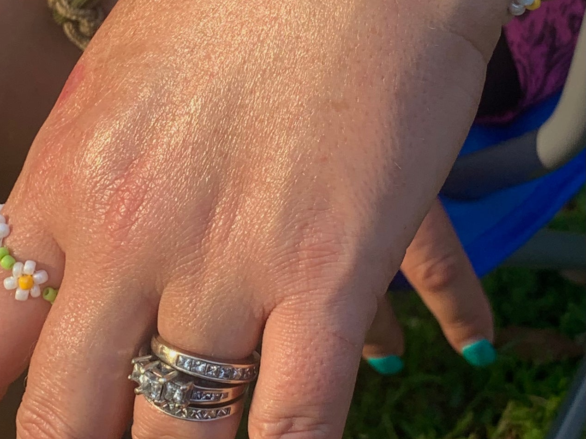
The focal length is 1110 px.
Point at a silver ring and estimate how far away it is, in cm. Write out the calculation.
Location: (178, 386)
Edge pixels: (131, 375), (239, 397)
Size in pixels = sqrt((239 - 131)^2 + (397 - 375)^2) = 110 px
Actual size: about 2.0 cm
Distance from the camera = focal length * actual size / size in pixels = 1110 * 2.0 / 110 = 20.2 cm
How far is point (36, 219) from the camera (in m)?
0.210
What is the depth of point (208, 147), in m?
0.199
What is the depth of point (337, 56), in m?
0.198
